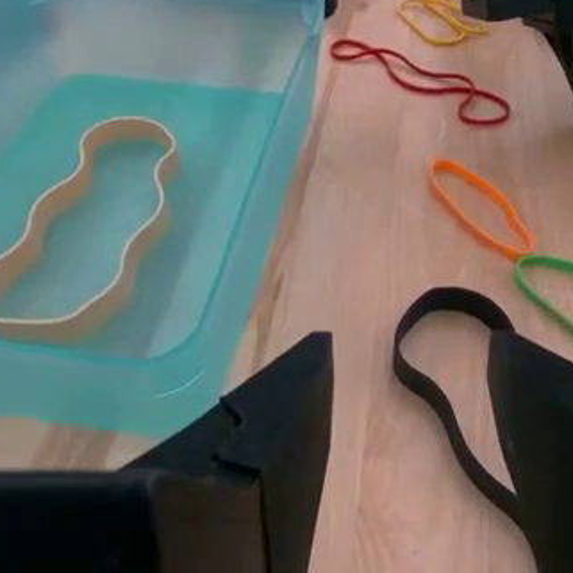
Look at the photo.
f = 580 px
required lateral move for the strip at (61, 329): left
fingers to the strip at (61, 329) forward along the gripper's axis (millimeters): 116
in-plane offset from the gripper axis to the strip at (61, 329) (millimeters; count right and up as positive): (-131, -57)
